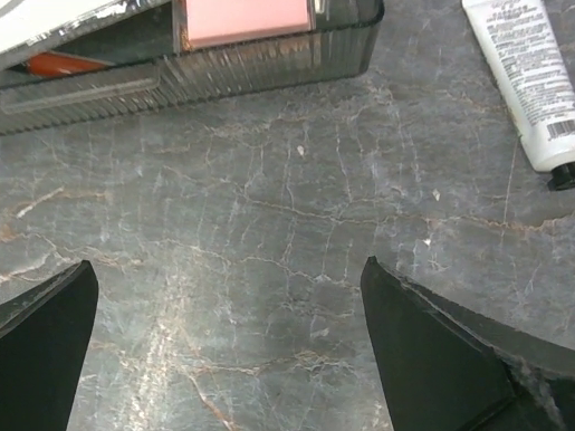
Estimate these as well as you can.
Question: Find the depth of the point at (x=9, y=30). (in inches) Return JSON.
Answer: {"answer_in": 8.6}

Question: Find the depth of the white tube at pixel (x=530, y=66). (in inches) Return JSON.
Answer: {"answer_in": 9.7}

Question: Find the depth of the smoky tray at pixel (x=97, y=88). (in inches) Return JSON.
Answer: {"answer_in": 7.3}

